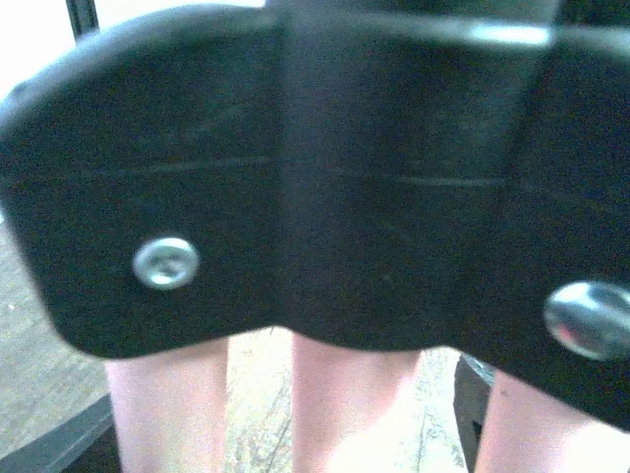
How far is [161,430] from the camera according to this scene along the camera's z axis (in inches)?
2.51

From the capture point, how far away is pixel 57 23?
0.584m

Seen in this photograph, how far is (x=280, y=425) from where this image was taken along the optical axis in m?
0.343

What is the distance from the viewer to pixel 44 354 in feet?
1.250

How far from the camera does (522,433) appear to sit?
0.207ft

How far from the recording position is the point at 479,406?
8.0 cm

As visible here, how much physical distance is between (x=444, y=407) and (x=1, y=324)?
46.8cm

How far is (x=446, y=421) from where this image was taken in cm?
36.1

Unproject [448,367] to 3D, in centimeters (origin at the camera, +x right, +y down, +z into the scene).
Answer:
(14.0, 13.7, 41.5)

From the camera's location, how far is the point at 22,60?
54.7cm

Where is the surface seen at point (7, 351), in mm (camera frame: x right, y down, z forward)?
(-311, 111, 380)

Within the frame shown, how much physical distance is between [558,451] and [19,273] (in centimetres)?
58.6

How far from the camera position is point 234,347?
0.411m

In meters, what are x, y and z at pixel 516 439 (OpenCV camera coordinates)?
(0.033, 0.034, 0.065)

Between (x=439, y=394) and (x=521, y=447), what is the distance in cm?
35.4

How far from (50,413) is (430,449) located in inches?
13.13
